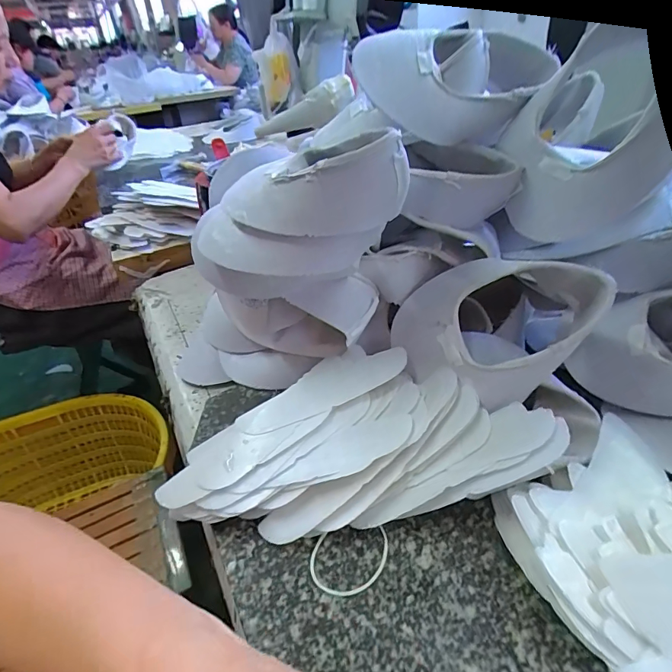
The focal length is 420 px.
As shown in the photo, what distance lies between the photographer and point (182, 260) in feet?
2.443

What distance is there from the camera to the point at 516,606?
27.4 cm

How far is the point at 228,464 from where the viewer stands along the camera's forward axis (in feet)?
1.131

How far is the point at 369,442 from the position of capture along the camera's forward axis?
1.104 ft

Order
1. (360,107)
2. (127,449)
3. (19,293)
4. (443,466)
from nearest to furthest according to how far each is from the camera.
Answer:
(443,466) < (360,107) < (19,293) < (127,449)

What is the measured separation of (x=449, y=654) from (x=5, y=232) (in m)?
0.971

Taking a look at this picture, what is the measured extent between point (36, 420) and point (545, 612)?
121.3 centimetres

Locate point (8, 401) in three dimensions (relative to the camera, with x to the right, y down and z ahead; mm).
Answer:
(-1309, 261, 1696)

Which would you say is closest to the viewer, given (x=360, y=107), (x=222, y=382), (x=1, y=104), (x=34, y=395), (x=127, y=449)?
(x=360, y=107)

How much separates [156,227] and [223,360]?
395mm

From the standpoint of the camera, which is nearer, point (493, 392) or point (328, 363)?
point (493, 392)

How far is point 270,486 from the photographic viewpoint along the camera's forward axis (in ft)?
1.088

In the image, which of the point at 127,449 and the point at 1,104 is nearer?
the point at 127,449

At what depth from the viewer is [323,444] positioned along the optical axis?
1.139 feet

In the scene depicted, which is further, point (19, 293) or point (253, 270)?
point (19, 293)

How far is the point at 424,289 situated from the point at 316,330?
0.112 metres

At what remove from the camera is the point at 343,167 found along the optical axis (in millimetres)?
300

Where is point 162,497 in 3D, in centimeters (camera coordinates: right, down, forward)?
(-14.0, 13.0, 34.1)

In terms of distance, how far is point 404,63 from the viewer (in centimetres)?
35.8

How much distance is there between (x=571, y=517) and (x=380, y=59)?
385mm

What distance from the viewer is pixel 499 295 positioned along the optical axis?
1.451 ft

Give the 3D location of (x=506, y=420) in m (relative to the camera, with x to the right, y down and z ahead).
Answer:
(0.132, 0.065, 0.328)
